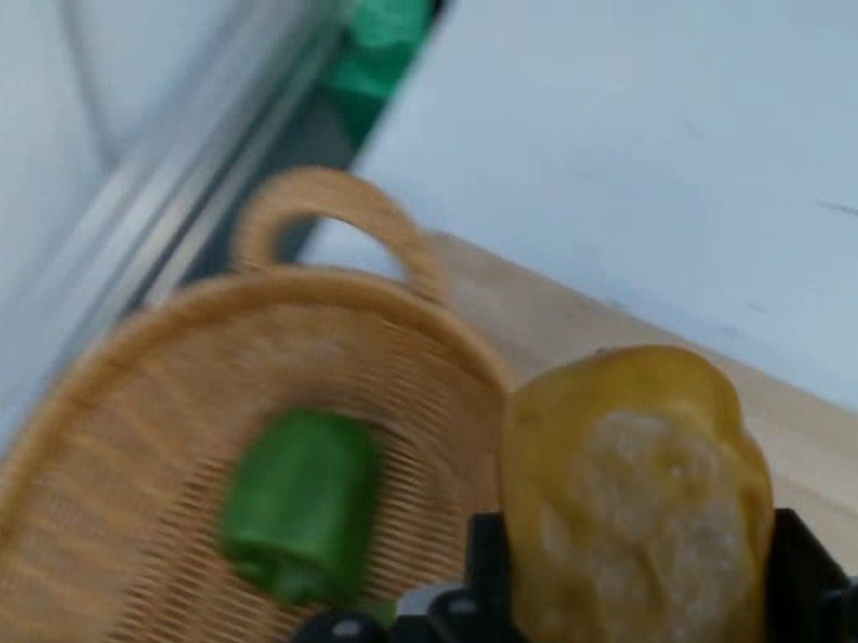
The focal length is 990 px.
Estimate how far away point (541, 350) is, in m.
0.512
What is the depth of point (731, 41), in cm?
62.6
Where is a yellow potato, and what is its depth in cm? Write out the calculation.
Position in the image: (647, 508)
Opposite edges: (510, 545), (772, 525)
Size in the image = √((772 - 510)² + (545 - 525)²) = 263 px
Actual size ≈ 4.3 cm
Distance from the camera = focal length · actual size / size in the image = 990 · 4.3 / 263 = 16.2 cm
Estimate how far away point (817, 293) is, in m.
0.525
